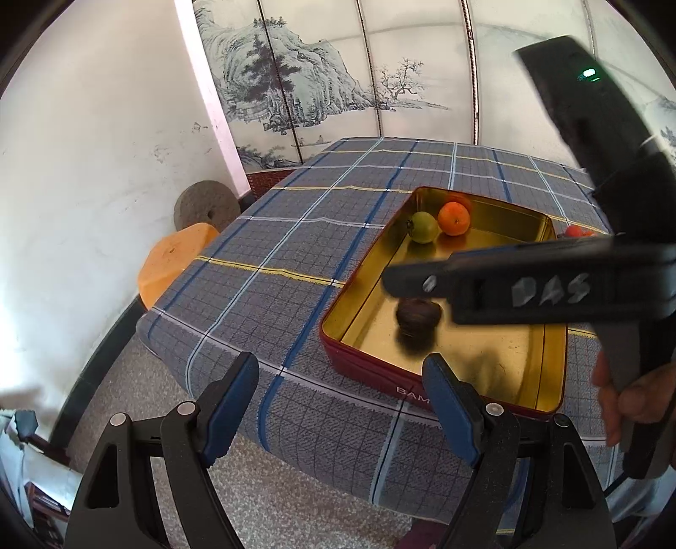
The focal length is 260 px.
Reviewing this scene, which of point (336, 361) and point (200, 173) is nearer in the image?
point (336, 361)

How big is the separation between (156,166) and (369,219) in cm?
145.3

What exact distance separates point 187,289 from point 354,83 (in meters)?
1.172

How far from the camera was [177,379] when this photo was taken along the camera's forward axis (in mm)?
239

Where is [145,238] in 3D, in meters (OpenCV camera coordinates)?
(-1.109, -0.271, 1.170)

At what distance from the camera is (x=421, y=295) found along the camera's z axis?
0.116 m

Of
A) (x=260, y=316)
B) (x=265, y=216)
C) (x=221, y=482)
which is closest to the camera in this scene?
(x=260, y=316)

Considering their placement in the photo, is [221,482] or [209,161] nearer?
[221,482]

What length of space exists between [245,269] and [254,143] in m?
1.451

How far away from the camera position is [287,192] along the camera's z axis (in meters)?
0.465

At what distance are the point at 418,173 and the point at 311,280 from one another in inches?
12.34

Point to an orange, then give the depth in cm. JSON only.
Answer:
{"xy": [453, 218], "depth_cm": 27.1}

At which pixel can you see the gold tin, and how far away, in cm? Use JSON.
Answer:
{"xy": [549, 334], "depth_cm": 17.2}

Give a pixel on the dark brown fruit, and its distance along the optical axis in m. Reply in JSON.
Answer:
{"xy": [418, 316], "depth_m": 0.193}

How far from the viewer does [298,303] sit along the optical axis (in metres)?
0.263

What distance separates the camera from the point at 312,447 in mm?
165

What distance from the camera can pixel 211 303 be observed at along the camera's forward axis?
28.8cm

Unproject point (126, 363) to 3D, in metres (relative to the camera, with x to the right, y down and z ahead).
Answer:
(-1.166, 0.425, 1.016)

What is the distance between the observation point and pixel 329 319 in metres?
0.190

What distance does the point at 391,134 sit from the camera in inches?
41.23

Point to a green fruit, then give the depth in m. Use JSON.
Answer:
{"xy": [423, 227], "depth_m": 0.270}
